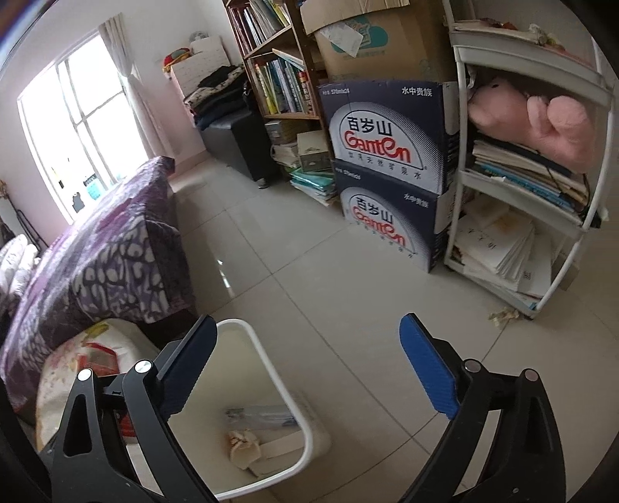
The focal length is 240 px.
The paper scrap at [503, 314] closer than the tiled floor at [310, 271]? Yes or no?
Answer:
yes
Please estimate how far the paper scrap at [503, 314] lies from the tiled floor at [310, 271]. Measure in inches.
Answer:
22.0 in
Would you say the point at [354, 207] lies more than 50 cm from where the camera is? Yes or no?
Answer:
yes
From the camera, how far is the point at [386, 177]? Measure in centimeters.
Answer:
54.0 cm
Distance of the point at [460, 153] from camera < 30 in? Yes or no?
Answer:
yes
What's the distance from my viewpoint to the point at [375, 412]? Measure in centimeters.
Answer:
38.9 cm
